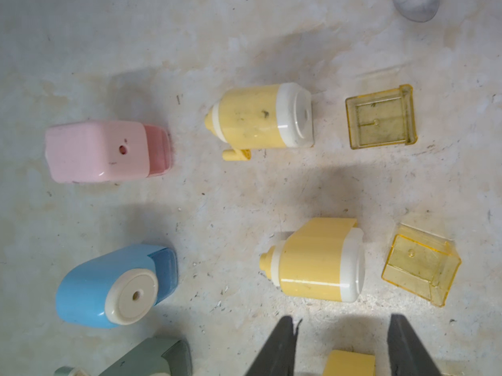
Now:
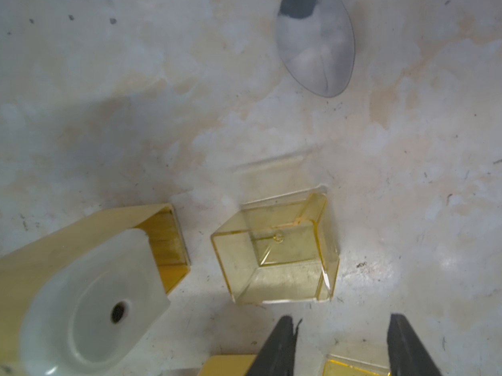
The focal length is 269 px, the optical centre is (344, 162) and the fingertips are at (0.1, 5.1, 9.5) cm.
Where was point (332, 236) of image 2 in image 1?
[412, 123]
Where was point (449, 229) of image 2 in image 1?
[494, 120]
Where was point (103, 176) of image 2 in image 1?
[274, 81]
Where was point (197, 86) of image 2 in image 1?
[342, 27]
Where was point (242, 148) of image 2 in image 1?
[362, 63]
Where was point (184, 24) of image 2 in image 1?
out of view
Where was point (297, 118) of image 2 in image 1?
[398, 45]
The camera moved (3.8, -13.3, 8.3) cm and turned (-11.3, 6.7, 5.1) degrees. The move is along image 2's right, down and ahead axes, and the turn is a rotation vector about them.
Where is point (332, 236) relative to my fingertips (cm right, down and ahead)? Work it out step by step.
Same point in image 1: (412, 123)
Lens distortion: small
Without the rotation = (412, 123) rotated by (11.3, -6.7, -5.1) degrees = (376, 63)
Disparity in y = 63 - 236 = -173 px
Pixels from centre = 63 - 162 = -99 px
Depth = (focal length * move down - pixels from centre * move ahead) / disparity = (269 * (-13.3) - (-99) * 8.3) / (-173) = (-3577.7 - (-821.7)) / (-173) = -2756 / (-173) = 15.9 cm
Right of the camera ≈ -0.7 cm
Down from the camera ≈ 4.1 cm
Offset = (right, down, depth) - fingertips = (-0.7, 4.1, 15.9) - (0.1, 5.1, 9.5) = (-0.8, -1.0, 6.4) cm
Would closing now pinch that exact spot? no
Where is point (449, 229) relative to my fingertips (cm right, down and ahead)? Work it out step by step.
Same point in image 1: (494, 120)
Lens distortion: small
Without the rotation = (494, 120) rotated by (11.3, -6.7, -5.1) degrees = (455, 55)
Disparity in y = 55 - 229 = -174 px
Pixels from centre = 55 - 162 = -107 px
Depth = (focal length * move down - pixels from centre * move ahead) / disparity = (269 * (-13.3) - (-107) * 8.3) / (-174) = (-3577.7 - (-888.1)) / (-174) = -2689.6 / (-174) = 15.5 cm
Right of the camera ≈ 6.1 cm
Down from the camera ≈ 3.6 cm
Offset = (right, down, depth) - fingertips = (6.1, 3.6, 15.5) - (0.1, 5.1, 9.5) = (6.0, -1.5, 6.0) cm
Would closing now pinch that exact spot? no
